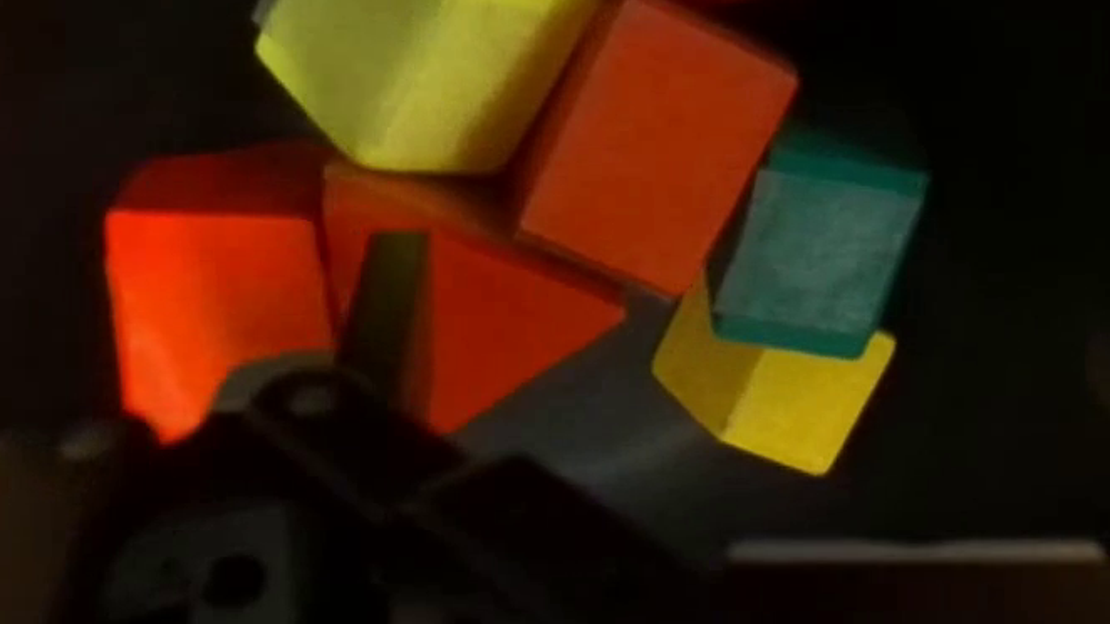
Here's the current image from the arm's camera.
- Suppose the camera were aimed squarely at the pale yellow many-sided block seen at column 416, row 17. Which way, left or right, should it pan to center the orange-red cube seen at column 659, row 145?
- right
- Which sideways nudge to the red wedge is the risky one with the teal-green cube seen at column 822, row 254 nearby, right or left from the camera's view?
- right
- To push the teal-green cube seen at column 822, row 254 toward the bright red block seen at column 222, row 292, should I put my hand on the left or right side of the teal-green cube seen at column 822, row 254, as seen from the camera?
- right
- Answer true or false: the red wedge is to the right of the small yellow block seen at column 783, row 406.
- false
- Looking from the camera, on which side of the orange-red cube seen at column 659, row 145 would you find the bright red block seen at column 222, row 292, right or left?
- left
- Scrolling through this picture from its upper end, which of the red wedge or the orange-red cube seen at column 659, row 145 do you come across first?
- the orange-red cube
